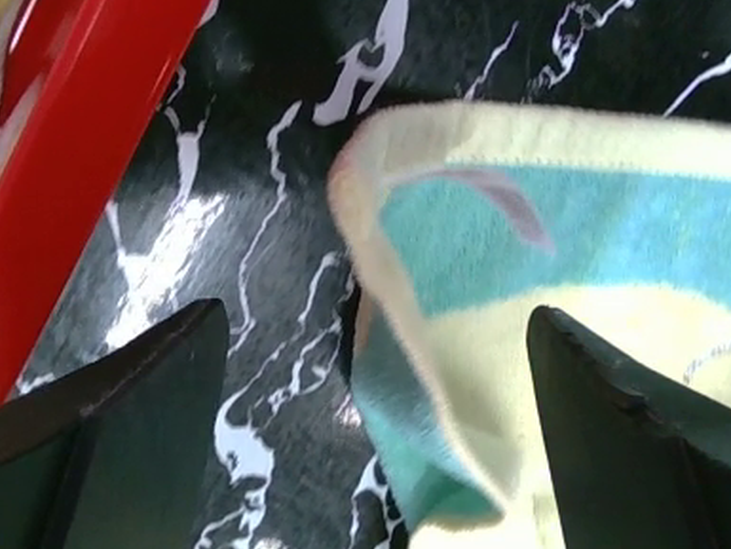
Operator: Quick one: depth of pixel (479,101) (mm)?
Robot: 198mm.
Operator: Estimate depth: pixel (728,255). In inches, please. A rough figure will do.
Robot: 10in.
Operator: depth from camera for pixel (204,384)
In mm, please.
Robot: 137mm.
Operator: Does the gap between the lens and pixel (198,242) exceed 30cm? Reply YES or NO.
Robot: NO.
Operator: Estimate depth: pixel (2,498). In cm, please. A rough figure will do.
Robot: 7cm.
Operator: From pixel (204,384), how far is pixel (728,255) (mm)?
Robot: 185mm.
